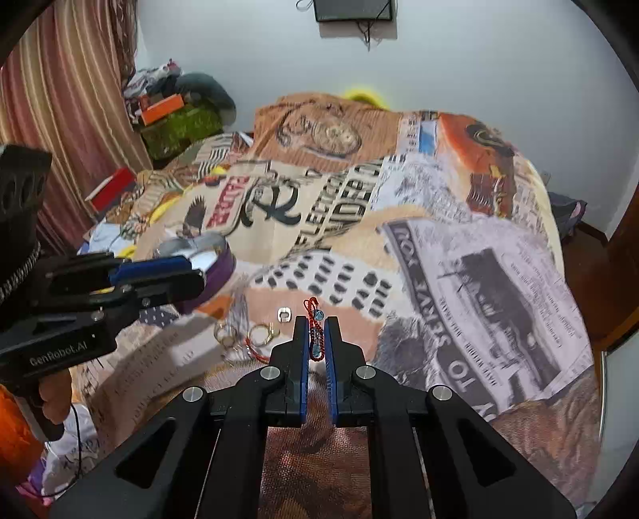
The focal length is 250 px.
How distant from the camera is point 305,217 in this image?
0.315 meters

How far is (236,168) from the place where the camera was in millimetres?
532

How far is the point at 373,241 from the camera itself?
229 millimetres

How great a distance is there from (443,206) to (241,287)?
0.276m

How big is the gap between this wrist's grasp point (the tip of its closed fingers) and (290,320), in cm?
6.2

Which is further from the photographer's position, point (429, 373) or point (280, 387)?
point (429, 373)

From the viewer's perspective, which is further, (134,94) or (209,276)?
(134,94)

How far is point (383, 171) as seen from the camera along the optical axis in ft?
1.235

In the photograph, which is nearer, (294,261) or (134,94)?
(294,261)

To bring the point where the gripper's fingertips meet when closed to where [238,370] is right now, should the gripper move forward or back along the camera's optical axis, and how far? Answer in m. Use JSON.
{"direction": "forward", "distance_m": 0.032}

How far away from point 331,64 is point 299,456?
154.6 centimetres

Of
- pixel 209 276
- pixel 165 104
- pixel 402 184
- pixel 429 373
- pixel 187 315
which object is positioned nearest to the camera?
pixel 429 373

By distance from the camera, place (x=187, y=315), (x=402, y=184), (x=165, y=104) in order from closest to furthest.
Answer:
(x=187, y=315) < (x=402, y=184) < (x=165, y=104)

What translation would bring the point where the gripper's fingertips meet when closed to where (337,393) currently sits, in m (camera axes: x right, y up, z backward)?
(0.007, -0.005, 0.058)

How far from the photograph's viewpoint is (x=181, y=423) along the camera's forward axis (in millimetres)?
52

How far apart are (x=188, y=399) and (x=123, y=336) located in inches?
9.82

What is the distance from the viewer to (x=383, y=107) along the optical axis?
115.5 cm

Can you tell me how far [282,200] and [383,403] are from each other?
12.06 inches

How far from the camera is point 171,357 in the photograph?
168 mm

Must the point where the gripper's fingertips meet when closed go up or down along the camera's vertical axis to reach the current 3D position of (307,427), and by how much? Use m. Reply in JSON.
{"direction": "down", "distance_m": 0.063}

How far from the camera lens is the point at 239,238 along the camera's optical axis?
31.5cm

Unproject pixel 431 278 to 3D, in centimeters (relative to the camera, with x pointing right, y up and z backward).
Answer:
(11.4, -1.4, -21.5)

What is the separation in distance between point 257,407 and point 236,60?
1.806 metres

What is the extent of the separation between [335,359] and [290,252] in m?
0.207

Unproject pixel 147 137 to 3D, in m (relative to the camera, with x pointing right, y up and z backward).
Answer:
(-1.165, 0.900, -1.296)

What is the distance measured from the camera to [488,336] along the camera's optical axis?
16.7 cm

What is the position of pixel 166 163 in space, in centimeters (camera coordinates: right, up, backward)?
(-107.0, 74.4, -148.8)
